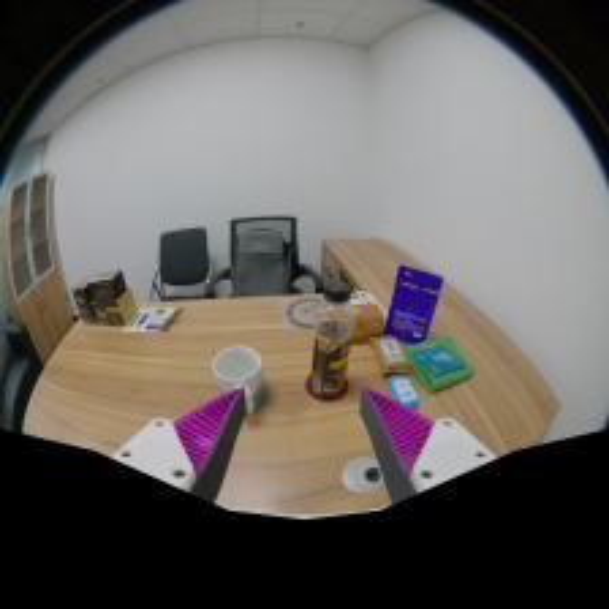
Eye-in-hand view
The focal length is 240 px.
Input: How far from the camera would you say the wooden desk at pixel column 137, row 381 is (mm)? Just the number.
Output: 430
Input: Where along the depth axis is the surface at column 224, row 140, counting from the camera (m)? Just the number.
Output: 1.353
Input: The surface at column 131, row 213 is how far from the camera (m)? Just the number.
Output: 1.454
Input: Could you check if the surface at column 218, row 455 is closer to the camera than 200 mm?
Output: Yes.
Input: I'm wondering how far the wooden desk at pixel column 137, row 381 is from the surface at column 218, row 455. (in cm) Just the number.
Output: 51.2
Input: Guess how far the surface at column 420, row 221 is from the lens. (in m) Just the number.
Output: 1.164
